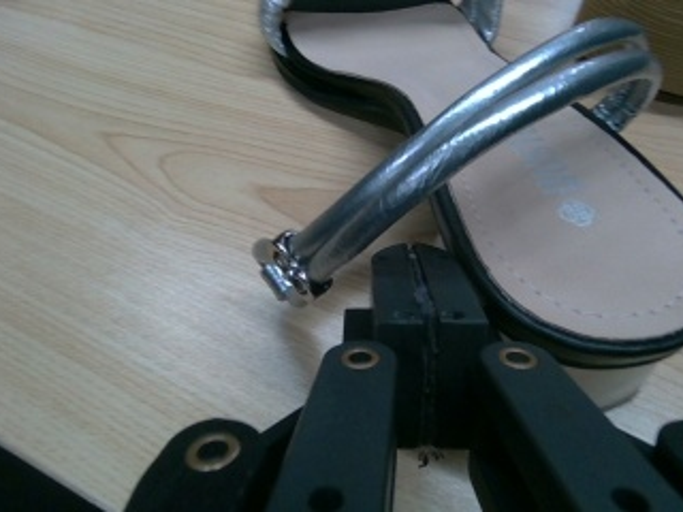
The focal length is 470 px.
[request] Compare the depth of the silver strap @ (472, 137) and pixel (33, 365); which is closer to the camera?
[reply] Going with the silver strap @ (472, 137).
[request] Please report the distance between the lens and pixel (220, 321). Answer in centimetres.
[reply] The depth is 14.0 cm.
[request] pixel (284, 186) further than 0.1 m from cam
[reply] Yes.
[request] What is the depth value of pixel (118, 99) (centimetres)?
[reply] 20.1 cm, roughly.
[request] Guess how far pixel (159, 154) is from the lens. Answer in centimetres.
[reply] About 18.1 cm.
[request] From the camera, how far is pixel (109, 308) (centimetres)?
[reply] Its depth is about 14.4 cm.
